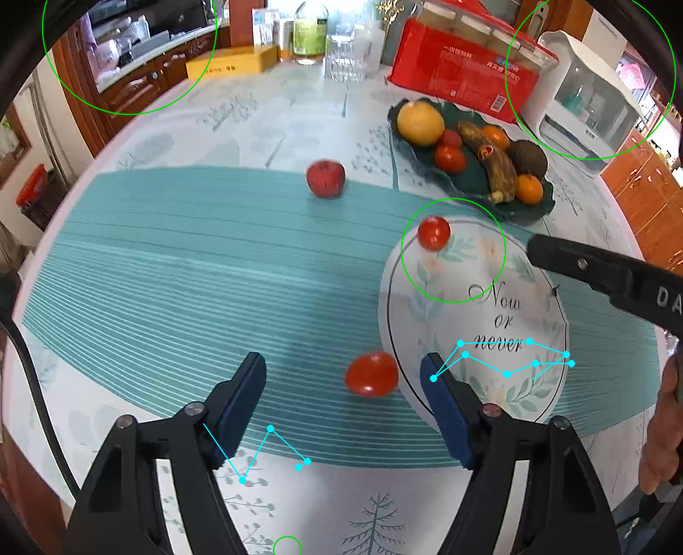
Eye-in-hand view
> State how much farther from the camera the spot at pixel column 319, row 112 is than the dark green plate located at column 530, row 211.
approx. 6.3 centimeters
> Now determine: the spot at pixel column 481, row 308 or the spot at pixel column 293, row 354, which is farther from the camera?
the spot at pixel column 481, row 308
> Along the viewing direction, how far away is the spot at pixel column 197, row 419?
approx. 6.6 centimeters
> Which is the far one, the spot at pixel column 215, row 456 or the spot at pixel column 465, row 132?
the spot at pixel column 465, row 132
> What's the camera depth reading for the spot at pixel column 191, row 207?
approx. 20.3 centimeters
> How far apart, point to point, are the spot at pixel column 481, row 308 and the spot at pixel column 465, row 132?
approx. 23.6 centimeters
